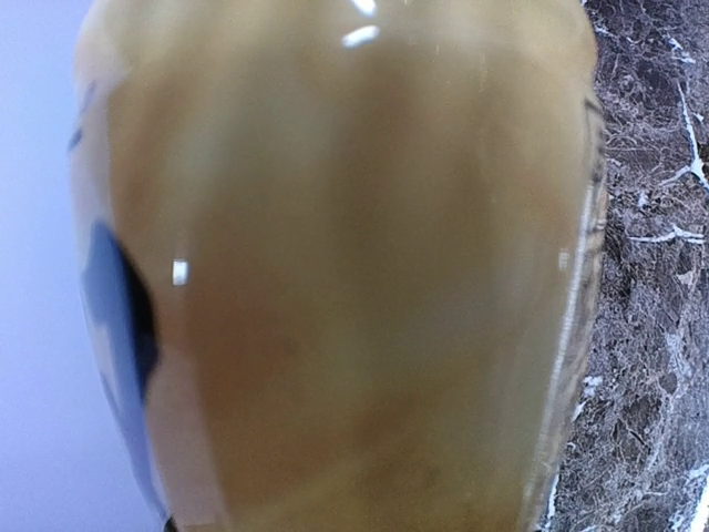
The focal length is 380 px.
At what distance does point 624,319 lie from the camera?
248 millimetres

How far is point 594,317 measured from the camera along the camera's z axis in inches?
10.45

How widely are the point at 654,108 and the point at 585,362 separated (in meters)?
0.256

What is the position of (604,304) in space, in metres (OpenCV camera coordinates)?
(0.213, 0.030, 0.262)

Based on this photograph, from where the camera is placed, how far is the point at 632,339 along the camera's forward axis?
0.786 ft

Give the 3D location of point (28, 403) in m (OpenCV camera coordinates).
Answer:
(-0.442, 0.190, 0.377)

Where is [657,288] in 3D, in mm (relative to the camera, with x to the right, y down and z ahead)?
(252, 17, 235)

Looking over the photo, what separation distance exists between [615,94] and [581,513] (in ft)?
1.280

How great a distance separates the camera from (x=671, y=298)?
0.225m

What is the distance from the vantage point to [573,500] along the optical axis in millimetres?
227

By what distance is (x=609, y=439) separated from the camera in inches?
8.93

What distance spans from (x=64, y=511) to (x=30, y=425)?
0.162 metres

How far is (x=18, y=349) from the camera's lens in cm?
37.0

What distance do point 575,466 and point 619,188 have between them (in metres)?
0.241

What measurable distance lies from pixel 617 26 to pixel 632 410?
0.410 metres

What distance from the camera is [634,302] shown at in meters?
0.246

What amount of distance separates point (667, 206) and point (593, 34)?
0.233m

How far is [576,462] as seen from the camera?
0.238 m
